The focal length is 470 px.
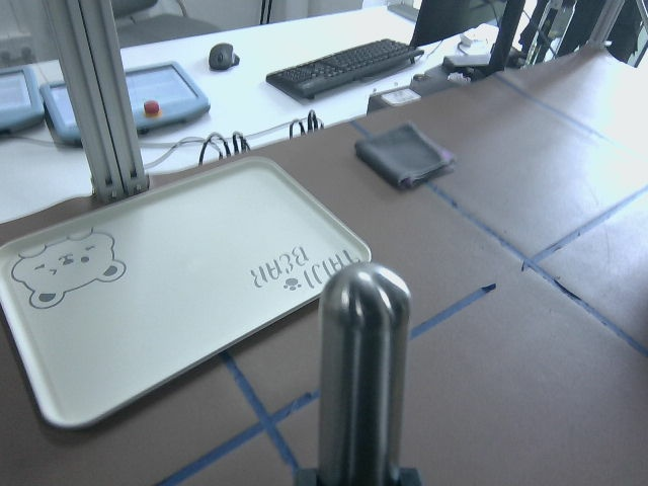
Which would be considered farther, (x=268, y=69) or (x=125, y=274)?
(x=268, y=69)

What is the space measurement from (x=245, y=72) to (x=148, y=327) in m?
0.850

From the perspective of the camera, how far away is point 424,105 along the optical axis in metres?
0.915

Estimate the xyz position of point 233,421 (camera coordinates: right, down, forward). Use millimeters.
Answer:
(-82, 159, 426)

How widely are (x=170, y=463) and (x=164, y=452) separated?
0.012 meters

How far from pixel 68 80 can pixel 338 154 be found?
1.293 ft

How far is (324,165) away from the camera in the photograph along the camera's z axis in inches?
29.11

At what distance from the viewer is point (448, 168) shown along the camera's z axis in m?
0.759

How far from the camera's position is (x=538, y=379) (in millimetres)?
488

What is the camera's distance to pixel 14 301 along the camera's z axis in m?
0.497

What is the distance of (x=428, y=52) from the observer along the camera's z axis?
1347 millimetres

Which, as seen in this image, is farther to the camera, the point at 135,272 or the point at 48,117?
the point at 48,117

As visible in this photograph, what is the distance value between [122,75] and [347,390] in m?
0.535

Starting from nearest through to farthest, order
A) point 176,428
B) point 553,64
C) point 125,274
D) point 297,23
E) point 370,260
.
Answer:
point 176,428, point 125,274, point 370,260, point 553,64, point 297,23

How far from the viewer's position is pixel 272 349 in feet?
1.592

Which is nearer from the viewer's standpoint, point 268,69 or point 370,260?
point 370,260

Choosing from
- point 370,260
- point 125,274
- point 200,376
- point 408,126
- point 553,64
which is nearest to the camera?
point 200,376

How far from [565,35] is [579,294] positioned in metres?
0.978

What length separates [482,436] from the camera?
1.435 feet

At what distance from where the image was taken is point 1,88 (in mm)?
925

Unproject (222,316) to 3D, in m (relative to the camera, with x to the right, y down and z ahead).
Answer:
(-0.110, 0.076, 0.507)

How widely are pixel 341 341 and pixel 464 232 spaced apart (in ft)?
1.846

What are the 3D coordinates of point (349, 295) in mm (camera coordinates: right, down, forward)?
(7, 13, 124)
